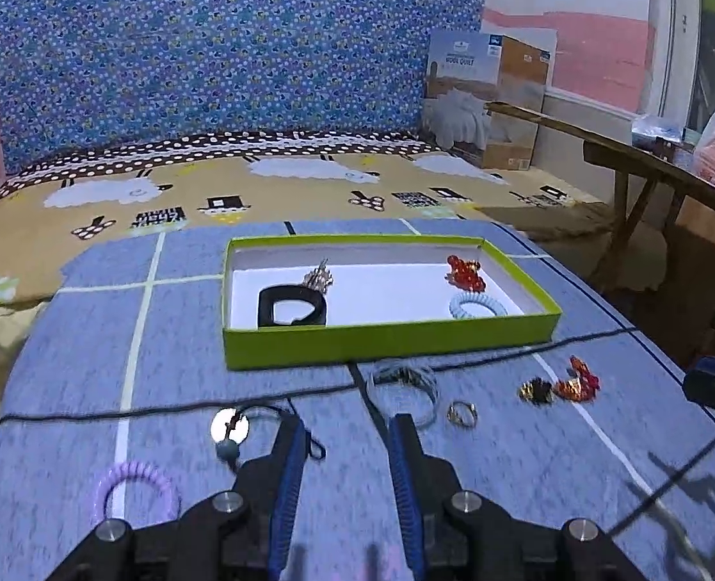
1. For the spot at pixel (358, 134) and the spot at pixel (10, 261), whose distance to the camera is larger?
the spot at pixel (358, 134)
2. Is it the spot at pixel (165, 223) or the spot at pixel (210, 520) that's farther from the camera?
the spot at pixel (165, 223)
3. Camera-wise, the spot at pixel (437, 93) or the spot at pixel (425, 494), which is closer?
the spot at pixel (425, 494)
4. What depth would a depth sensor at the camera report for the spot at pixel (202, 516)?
6.6 centimetres
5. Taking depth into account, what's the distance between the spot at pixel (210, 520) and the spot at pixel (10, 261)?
68.3 centimetres
